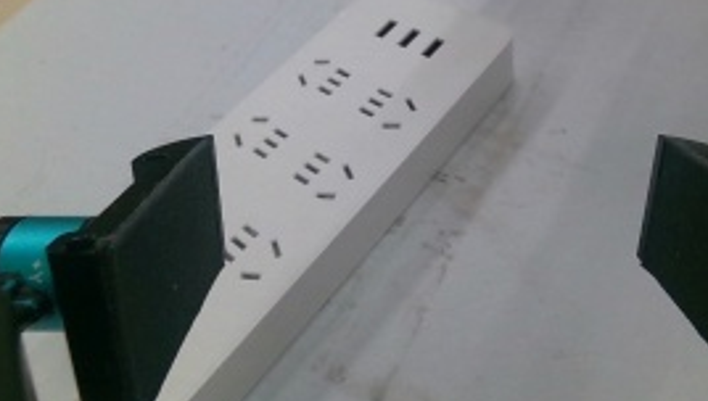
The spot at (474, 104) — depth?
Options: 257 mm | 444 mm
257 mm
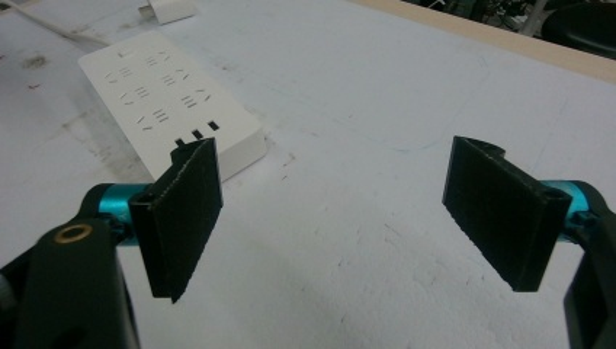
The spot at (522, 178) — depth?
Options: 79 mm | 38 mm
79 mm
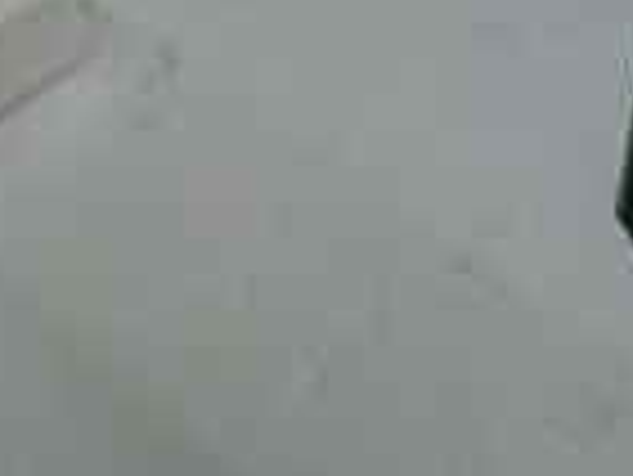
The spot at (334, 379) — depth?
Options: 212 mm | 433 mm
212 mm
